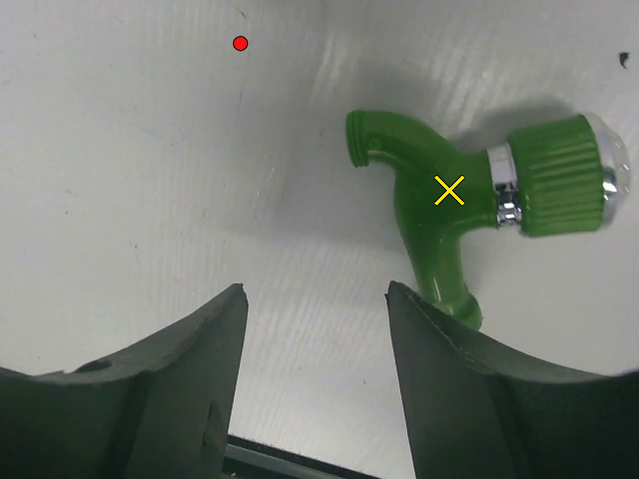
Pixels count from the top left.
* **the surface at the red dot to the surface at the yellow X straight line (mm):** 91
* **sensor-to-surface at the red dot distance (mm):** 139
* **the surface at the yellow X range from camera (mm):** 128
